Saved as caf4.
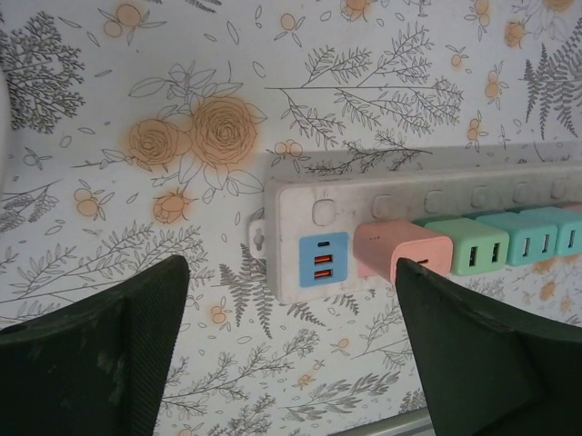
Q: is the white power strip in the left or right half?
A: right
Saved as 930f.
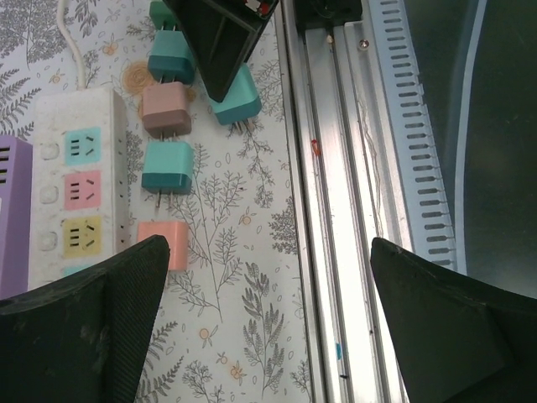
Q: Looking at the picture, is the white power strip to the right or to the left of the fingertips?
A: left
